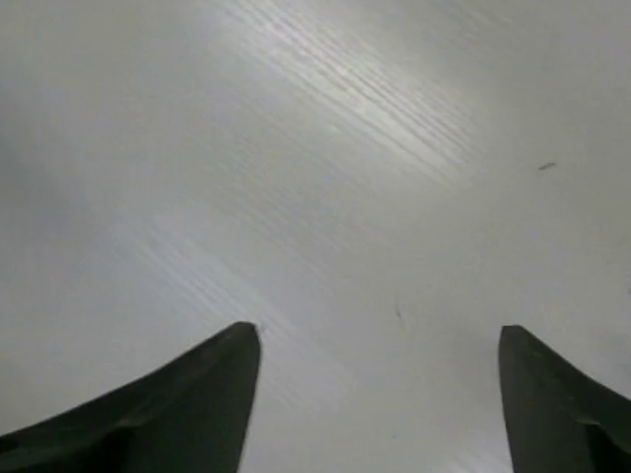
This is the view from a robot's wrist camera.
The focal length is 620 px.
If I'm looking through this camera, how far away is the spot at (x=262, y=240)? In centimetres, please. 31.6 cm
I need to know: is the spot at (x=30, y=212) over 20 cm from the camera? yes
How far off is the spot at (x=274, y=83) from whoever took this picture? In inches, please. 12.2 in
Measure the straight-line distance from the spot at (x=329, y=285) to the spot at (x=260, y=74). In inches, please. 4.3 in
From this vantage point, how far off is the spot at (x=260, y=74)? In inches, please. 12.3 in
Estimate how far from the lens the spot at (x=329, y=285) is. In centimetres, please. 30.5 cm
